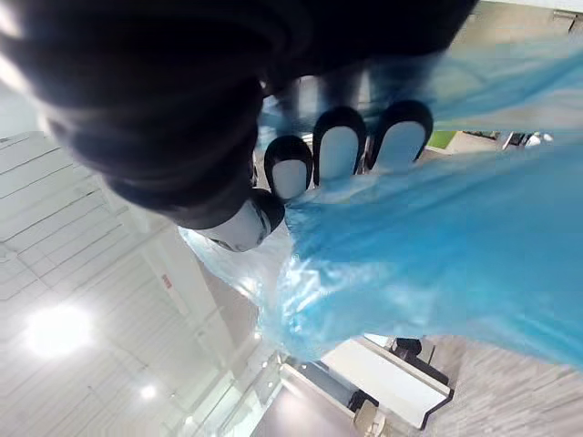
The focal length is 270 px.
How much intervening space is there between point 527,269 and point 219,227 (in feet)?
0.323

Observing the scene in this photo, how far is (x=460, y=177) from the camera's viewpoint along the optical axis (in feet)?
0.335

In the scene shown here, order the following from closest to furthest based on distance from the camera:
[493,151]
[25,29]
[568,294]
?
[25,29]
[568,294]
[493,151]

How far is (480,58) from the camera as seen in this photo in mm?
86

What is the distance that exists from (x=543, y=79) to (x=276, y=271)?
12.2 cm

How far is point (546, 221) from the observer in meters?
0.089

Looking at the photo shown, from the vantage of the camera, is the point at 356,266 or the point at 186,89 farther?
the point at 356,266

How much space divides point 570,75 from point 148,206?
13.7cm

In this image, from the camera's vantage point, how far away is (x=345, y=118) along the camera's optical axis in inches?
3.42

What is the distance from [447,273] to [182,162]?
0.302 ft

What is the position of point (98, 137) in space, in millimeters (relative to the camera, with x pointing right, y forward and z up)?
(-34, 50, 17)

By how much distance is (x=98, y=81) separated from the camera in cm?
4.2

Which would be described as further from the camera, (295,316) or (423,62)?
(295,316)

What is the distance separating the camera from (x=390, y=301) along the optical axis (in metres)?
0.104

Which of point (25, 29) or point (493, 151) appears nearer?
point (25, 29)

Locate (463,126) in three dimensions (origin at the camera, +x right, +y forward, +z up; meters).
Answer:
(0.071, 0.110, 0.041)

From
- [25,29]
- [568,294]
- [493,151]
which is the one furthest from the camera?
[493,151]

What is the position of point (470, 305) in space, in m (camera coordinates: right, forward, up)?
(0.065, 0.096, -0.027)

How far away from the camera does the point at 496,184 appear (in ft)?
0.325

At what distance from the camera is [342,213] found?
4.27 inches

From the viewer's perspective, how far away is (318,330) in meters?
0.116

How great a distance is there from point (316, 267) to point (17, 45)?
0.100m

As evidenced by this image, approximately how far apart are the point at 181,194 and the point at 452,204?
0.091m
